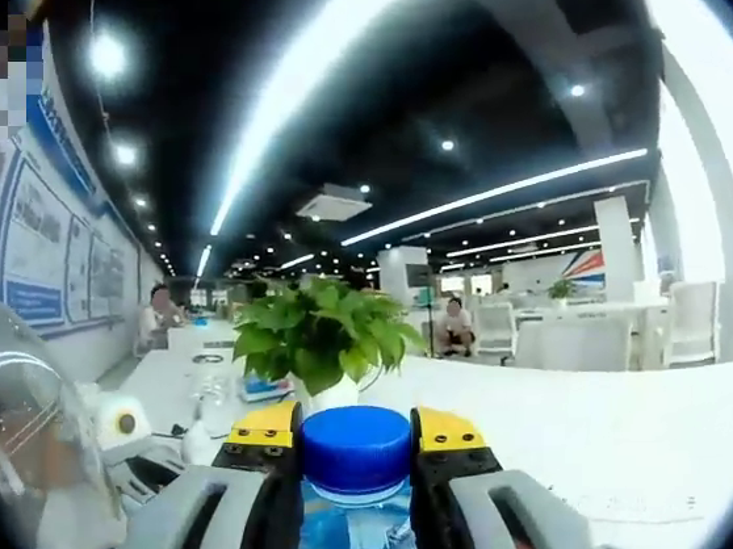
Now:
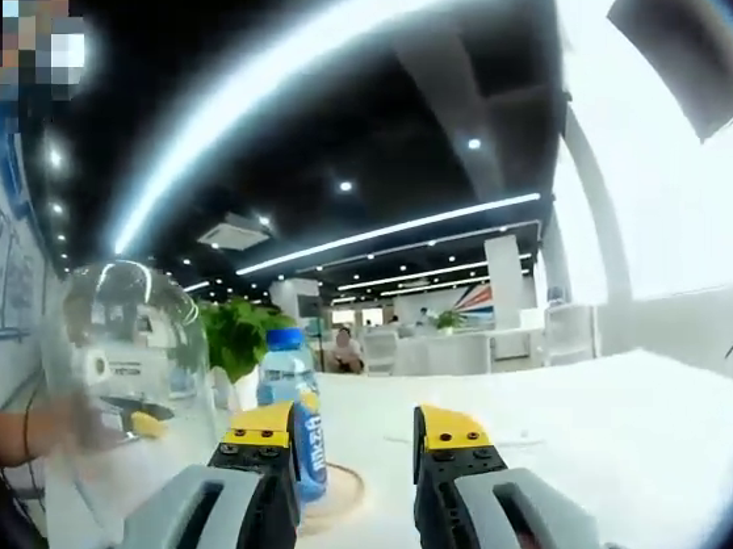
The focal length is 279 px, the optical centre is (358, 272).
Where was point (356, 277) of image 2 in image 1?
[465, 243]
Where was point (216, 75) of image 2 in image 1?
[280, 43]
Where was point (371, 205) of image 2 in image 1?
[472, 166]
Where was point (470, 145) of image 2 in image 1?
[570, 92]
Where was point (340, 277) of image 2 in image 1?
[449, 244]
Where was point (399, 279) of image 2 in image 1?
[509, 244]
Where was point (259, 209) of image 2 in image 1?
[357, 177]
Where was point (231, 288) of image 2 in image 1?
[338, 259]
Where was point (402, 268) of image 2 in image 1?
[511, 233]
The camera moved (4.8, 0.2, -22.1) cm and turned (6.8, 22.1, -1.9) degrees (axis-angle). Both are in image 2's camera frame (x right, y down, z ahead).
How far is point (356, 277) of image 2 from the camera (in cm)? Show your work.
Match in image 1: (465, 243)
Lens distortion: small
Without the rotation = (465, 243) rotated by (-6.8, -22.1, 1.9) degrees = (353, 279)
Disparity in x = 353 - 356 = -3 px, too small to triangulate
Estimated depth: about 543.9 cm
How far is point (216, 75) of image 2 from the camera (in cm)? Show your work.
Match in image 1: (280, 43)
Lens distortion: too large to triangulate
Estimated depth: about 159.1 cm
